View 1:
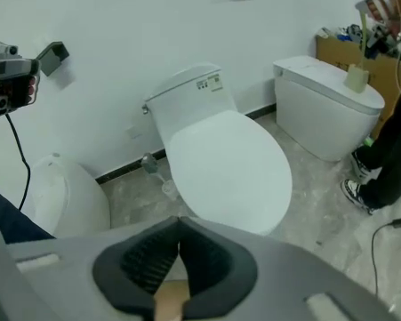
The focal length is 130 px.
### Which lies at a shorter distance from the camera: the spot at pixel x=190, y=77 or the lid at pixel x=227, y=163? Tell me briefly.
Looks like the lid at pixel x=227, y=163.

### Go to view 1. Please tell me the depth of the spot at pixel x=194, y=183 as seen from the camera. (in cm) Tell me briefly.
About 38.4 cm.

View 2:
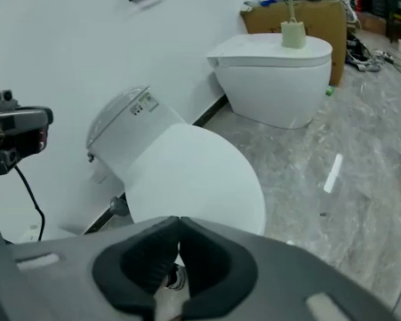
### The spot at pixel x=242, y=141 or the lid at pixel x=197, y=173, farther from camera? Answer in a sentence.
It would be the spot at pixel x=242, y=141.

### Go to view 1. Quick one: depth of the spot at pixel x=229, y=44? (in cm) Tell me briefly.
67.4 cm or so.

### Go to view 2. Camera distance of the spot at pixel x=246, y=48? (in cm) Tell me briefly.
Maybe 59.1 cm.

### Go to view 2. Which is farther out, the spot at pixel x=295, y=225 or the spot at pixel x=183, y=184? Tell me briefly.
Looks like the spot at pixel x=295, y=225.

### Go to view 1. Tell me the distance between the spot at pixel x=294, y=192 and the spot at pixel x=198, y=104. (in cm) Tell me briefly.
About 71.3 cm apart.

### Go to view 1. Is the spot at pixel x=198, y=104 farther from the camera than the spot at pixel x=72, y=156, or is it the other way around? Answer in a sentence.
The spot at pixel x=72, y=156 is farther.

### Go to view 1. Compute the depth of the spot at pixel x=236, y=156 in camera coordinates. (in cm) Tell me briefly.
Looks like 41.0 cm.

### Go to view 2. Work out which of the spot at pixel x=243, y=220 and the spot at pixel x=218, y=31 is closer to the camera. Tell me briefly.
Looks like the spot at pixel x=243, y=220.

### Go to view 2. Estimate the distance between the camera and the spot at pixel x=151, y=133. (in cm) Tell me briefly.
Depth: 54.5 cm.

